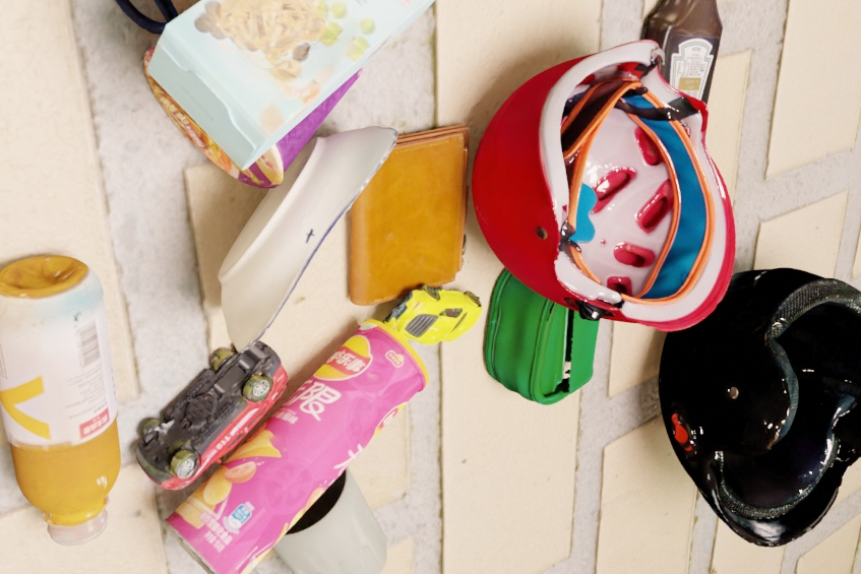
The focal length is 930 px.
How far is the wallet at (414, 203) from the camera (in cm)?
72.8
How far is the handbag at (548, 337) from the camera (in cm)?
85.0
